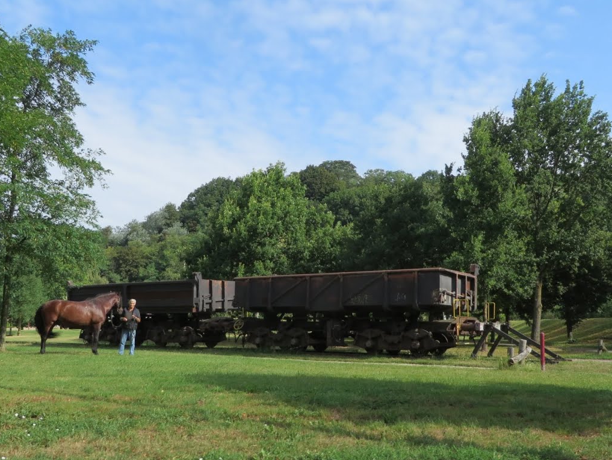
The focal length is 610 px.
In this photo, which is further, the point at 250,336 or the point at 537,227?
the point at 537,227

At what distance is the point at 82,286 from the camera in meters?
28.5

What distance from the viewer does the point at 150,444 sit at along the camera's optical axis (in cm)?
673

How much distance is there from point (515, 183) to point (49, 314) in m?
21.3

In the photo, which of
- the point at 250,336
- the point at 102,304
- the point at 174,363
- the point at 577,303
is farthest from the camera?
the point at 577,303

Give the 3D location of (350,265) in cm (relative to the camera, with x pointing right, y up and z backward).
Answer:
(262, -208, -3613)

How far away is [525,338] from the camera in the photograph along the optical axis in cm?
1760

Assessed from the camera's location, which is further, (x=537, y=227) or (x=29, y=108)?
(x=537, y=227)

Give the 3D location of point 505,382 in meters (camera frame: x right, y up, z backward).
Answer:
(3.99, -3.06, -12.29)

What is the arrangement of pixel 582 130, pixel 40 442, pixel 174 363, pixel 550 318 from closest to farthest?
pixel 40 442 → pixel 174 363 → pixel 582 130 → pixel 550 318

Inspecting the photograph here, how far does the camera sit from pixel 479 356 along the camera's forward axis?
2121cm

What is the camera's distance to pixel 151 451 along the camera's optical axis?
6.45m

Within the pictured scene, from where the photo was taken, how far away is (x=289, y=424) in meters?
7.88

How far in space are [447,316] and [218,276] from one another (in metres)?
19.6

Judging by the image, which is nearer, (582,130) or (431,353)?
(431,353)

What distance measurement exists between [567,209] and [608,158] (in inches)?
123

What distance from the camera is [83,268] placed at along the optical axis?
22878 mm

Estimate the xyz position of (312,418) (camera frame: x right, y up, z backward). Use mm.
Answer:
(89, -2546, -8296)

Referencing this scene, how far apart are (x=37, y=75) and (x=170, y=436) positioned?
716 inches

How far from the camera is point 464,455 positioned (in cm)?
635

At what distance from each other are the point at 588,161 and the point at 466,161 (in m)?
6.49

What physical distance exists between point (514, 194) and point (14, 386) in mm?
23591

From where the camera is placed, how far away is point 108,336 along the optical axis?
2887 centimetres
